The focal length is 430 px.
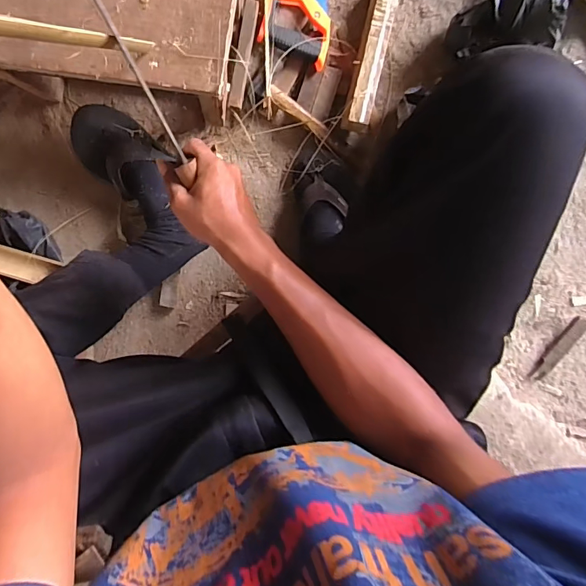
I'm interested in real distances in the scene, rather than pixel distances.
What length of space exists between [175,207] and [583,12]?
80.5 centimetres

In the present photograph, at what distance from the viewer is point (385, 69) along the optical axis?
29.30 inches

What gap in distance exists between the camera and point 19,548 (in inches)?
10.48

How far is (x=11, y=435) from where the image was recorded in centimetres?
26.6

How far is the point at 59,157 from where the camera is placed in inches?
26.41

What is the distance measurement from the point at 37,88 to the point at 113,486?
21.68 inches

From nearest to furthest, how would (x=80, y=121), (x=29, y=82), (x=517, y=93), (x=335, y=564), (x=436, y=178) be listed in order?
(x=335, y=564)
(x=517, y=93)
(x=436, y=178)
(x=29, y=82)
(x=80, y=121)

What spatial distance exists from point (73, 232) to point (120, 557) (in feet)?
1.792

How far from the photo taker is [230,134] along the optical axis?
731mm

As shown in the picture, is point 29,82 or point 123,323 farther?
point 123,323

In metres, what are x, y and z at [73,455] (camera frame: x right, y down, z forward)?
(-0.167, 0.119, 0.329)

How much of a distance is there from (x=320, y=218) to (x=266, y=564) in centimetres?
51.3

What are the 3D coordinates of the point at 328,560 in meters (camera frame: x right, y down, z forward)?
(0.014, 0.138, 0.266)

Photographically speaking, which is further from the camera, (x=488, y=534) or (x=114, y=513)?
(x=114, y=513)

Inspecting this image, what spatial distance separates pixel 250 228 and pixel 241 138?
0.379m

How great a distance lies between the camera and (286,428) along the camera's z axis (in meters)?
0.424

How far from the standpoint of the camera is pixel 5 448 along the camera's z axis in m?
0.269

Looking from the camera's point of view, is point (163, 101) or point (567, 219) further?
point (567, 219)

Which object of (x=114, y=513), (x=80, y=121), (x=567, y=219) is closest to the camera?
(x=114, y=513)

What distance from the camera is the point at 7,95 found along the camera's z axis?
25.04 inches

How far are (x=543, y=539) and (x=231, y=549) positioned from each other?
0.187 meters

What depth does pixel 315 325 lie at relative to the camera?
41.2cm

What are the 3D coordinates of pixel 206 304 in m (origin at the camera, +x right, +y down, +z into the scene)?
(-0.165, 0.013, 0.791)
